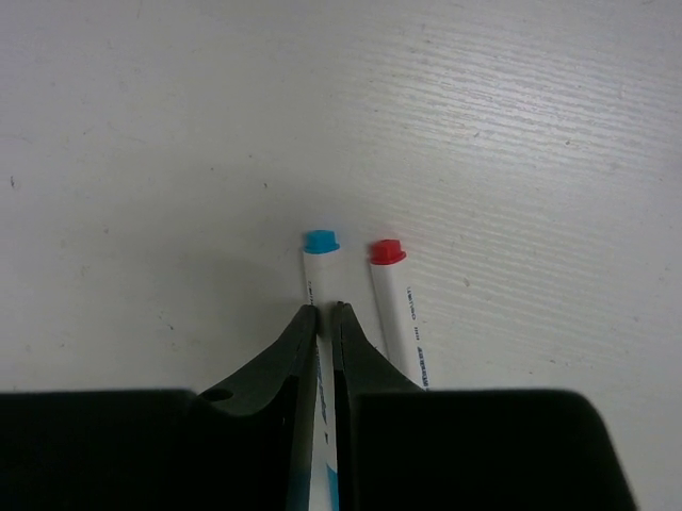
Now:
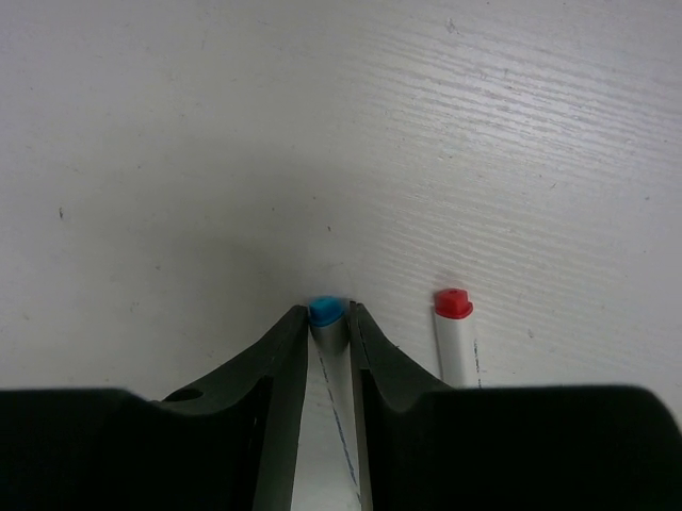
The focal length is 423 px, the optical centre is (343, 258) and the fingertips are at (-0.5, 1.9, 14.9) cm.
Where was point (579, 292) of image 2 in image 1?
[510, 238]
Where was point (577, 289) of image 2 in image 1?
[508, 235]
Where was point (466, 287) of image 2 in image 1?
[399, 238]
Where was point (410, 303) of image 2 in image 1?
[346, 256]
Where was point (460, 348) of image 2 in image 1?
[393, 294]
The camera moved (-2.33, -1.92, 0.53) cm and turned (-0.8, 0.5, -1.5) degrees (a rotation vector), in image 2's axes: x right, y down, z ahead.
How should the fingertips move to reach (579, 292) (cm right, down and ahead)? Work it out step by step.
Match in image 1: (510, 238)
Lens distortion: small
Corrected for the turn = (510, 238) rotated by (0.8, -0.5, 1.5) degrees = (506, 236)
Disparity in x = 506 - 579 = -73 px
Pixels from centre = 506 - 343 = 163 px
Depth = (focal length × move right - pixels from centre × move ahead) / disparity = (423 × (-2.33) - 163 × 0.53) / (-73) = (-985.59 - 86.39) / (-73) = -1071.98 / (-73) = 14.7 cm
Right of the camera = (x - centre x) × depth / focal length = (579 - 343) × 14.7 / 423 = 8.2 cm
Down from the camera = (y - centre y) × depth / focal length = (292 - 258) × 14.7 / 423 = 1.2 cm
From the fingertips = (right, down, depth) - fingertips = (8.2, 1.2, 14.7) - (-0.5, 1.9, 14.9) = (8.7, -0.7, -0.2) cm
If I closed now, would that point be between the fingertips? no
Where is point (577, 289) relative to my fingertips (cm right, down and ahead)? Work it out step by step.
Match in image 1: (508, 235)
Lens distortion: small
Corrected for the turn = (508, 235) rotated by (0.8, -0.5, 1.5) degrees = (505, 233)
Disparity in x = 505 - 577 = -72 px
Pixels from centre = 505 - 343 = 162 px
Depth = (focal length × move right - pixels from centre × move ahead) / disparity = (423 × (-2.33) - 162 × 0.53) / (-72) = (-985.59 - 85.86) / (-72) = -1071.45 / (-72) = 14.9 cm
Right of the camera = (x - centre x) × depth / focal length = (577 - 343) × 14.9 / 423 = 8.2 cm
Down from the camera = (y - centre y) × depth / focal length = (289 - 258) × 14.9 / 423 = 1.1 cm
From the fingertips = (right, down, depth) - fingertips = (8.2, 1.1, 14.9) - (-0.5, 1.9, 14.9) = (8.7, -0.8, 0.0) cm
If I closed now, would that point be between the fingertips? no
